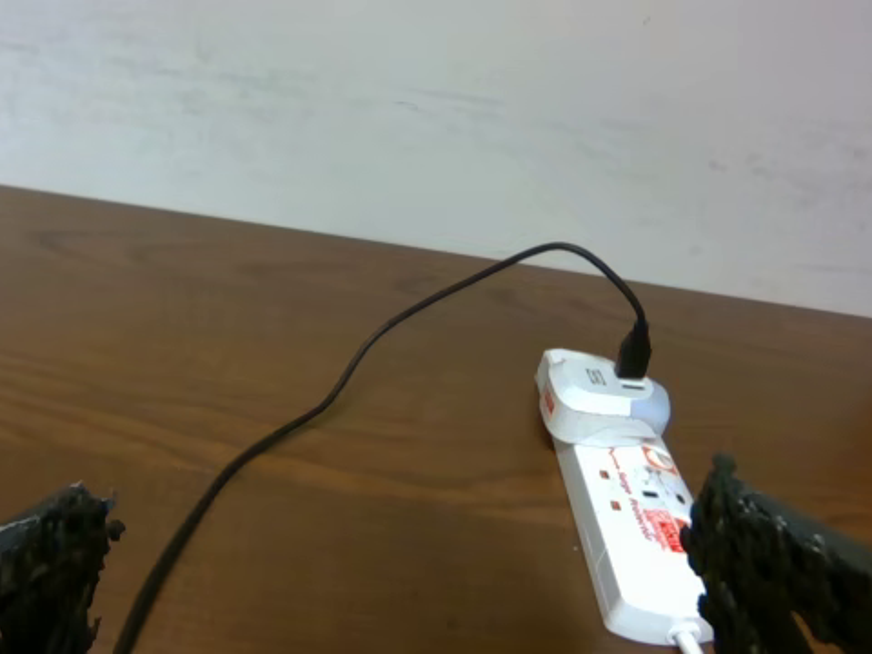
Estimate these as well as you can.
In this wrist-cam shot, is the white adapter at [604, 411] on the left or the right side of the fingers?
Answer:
Right, as far as I can tell.
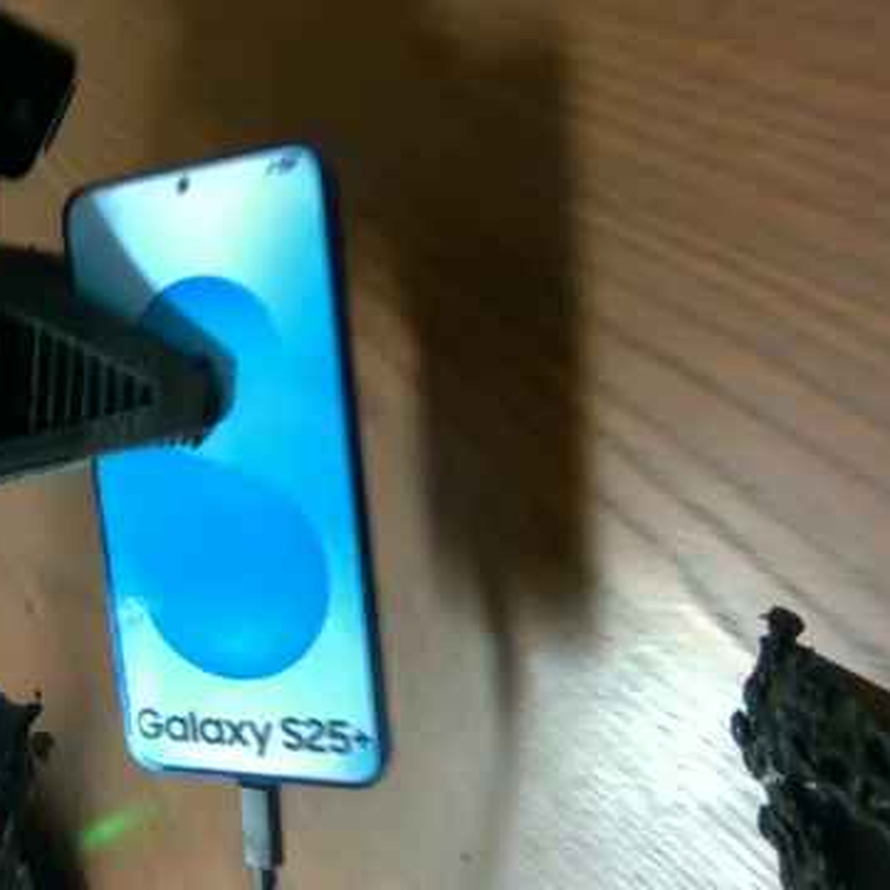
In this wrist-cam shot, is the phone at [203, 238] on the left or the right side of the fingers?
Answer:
Left, as far as I can tell.
